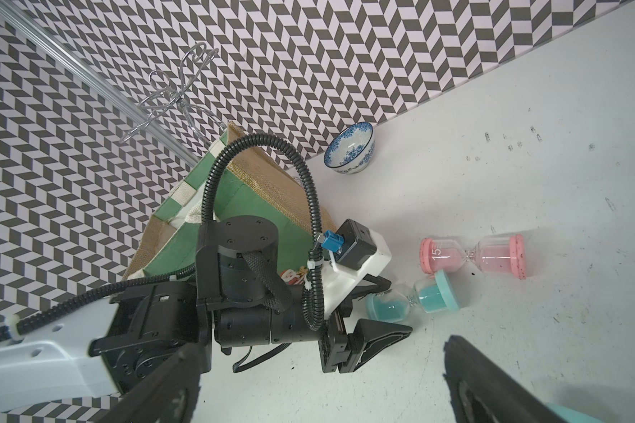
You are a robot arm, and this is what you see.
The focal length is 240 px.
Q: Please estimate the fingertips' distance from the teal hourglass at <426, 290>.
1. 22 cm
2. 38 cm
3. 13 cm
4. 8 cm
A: 1.
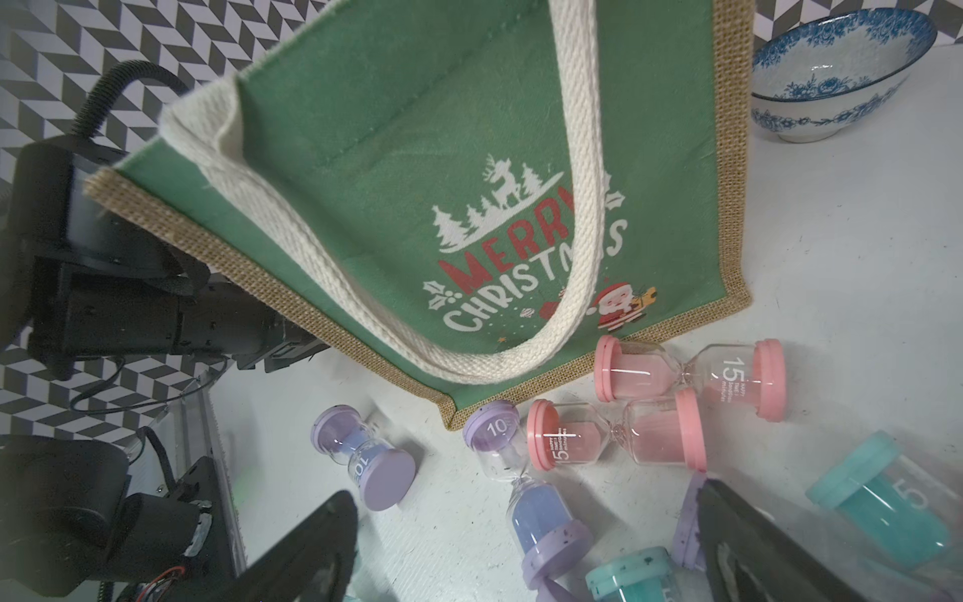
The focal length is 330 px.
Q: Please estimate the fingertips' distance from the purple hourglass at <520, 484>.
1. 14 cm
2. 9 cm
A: 1.
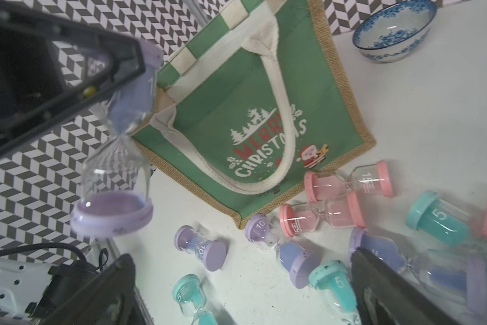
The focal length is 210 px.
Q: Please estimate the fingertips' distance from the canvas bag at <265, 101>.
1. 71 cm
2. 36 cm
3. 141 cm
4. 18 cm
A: 4.
